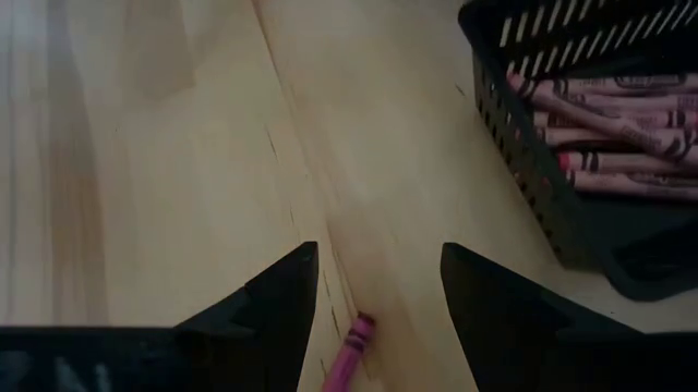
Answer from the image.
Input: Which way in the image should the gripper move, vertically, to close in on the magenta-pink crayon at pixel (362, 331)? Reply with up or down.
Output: down
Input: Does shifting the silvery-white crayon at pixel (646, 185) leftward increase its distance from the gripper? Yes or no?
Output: no
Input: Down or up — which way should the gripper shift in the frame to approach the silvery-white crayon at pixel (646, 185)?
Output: up
